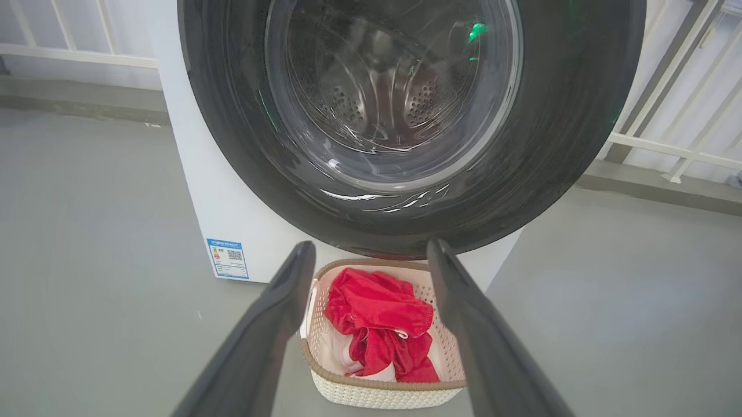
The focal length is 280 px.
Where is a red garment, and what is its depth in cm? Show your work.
Location: (374, 307)
Edge pixels: (381, 272), (381, 370)
Size in pixels = 370 - 272 = 98 px
Physical size ≈ 15.6 cm
Distance = focal length × physical size / size in pixels = 280 × 15.6 / 98 = 44.6 cm
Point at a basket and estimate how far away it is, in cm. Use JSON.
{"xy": [351, 391], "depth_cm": 37.8}
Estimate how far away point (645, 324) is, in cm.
66.0
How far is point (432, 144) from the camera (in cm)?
41.9
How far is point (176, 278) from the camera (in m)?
0.605
